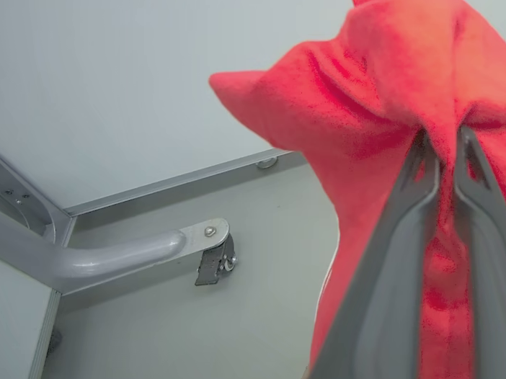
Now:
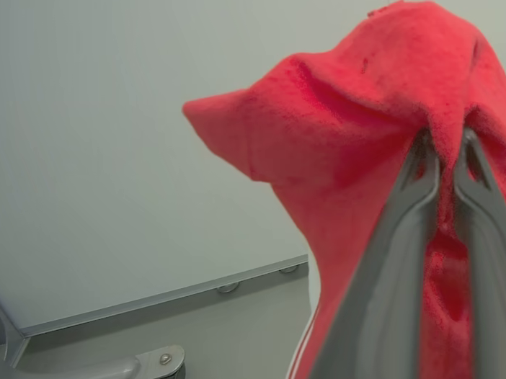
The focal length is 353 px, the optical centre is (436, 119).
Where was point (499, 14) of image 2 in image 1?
out of view
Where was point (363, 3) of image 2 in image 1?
out of view
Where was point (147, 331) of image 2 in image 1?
[191, 206]
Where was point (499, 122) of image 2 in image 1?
moved
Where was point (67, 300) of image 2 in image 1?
[100, 180]
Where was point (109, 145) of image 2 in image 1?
[93, 4]
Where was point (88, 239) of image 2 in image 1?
[103, 116]
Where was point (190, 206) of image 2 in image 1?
[206, 77]
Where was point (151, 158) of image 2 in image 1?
[147, 19]
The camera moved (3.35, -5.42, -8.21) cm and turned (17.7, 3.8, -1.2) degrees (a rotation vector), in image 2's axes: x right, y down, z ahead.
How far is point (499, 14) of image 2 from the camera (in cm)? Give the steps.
Same point in image 1: out of view, so can't triangulate
Depth ≈ 64.2 cm
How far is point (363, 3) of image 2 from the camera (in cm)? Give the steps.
Same point in image 1: out of view, so can't triangulate
Depth ≈ 51.8 cm
